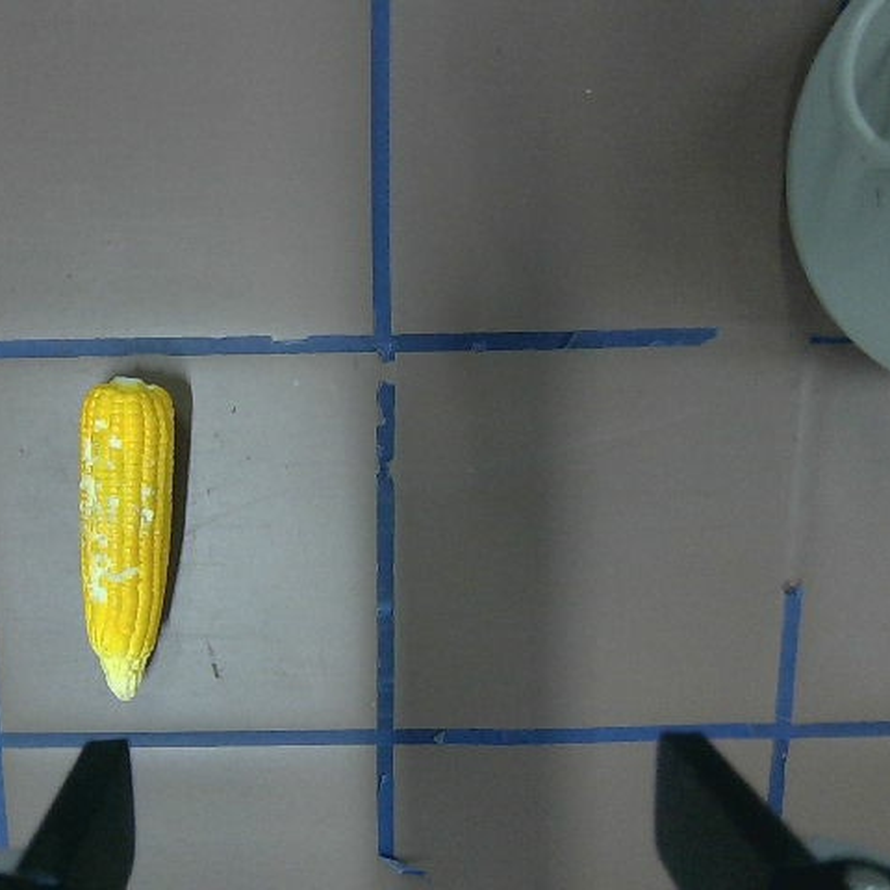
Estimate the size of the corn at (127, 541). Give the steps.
Actual size ≈ 18.2 cm
Edge pixels: (127, 379), (127, 699)
Apparent size = 699 − 379 = 320 px
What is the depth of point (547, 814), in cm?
52.9
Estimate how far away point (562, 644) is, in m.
0.507
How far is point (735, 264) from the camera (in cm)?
46.3
